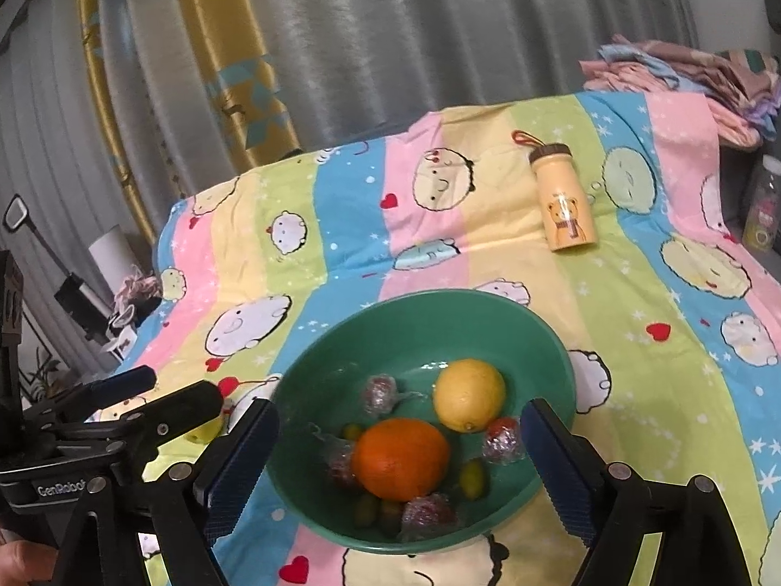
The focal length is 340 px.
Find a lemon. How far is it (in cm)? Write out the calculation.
Position in the image: (468, 394)
Endpoints: (458, 432), (479, 360)
Apparent size = sqrt((479 - 458)**2 + (432 - 360)**2) = 75 px
Actual size ~ 5.4 cm
Distance from the camera = focal length * actual size / apparent size = 340 * 5.4 / 75 = 24.5 cm
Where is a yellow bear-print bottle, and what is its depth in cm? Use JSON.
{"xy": [567, 199], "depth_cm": 36.9}
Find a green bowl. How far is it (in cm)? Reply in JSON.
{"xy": [349, 340], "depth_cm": 28.6}
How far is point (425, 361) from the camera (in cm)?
29.7
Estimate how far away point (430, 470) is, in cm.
18.9
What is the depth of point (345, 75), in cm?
75.2
